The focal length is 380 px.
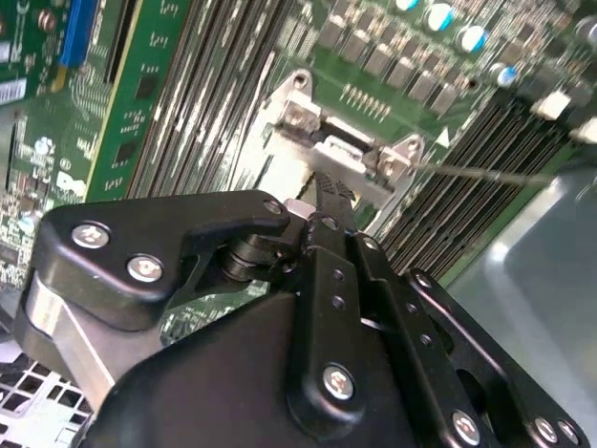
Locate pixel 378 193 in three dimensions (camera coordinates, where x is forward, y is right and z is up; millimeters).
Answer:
(170, 36, 14)

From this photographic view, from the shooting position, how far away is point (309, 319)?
2.93 inches

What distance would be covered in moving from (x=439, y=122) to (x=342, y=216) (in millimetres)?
63

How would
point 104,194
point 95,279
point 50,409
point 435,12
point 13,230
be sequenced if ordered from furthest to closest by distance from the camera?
point 50,409, point 13,230, point 104,194, point 435,12, point 95,279

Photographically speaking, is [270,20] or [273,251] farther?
[270,20]

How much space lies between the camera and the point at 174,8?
131 mm

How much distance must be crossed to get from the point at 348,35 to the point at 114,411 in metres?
0.142

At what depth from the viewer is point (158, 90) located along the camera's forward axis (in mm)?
152

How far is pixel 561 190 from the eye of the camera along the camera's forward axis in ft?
0.546

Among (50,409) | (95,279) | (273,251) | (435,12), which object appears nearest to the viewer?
(95,279)

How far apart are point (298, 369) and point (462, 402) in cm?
3.3

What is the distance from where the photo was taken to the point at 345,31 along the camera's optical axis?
14.3cm

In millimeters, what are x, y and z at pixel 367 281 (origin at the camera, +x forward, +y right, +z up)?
(107, 19, -16)

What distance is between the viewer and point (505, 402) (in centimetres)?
8.7

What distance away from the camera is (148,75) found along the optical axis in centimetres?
14.0

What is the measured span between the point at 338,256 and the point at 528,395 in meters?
0.056

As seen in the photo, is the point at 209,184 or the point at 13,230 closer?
the point at 209,184

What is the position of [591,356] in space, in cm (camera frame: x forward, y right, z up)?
(12.5, 9.8, -4.4)

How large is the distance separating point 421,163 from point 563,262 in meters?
0.069

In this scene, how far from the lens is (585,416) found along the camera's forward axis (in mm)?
119

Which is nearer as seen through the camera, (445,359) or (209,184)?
(445,359)

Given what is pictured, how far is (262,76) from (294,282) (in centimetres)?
9.5

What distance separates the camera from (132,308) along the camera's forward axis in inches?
2.55
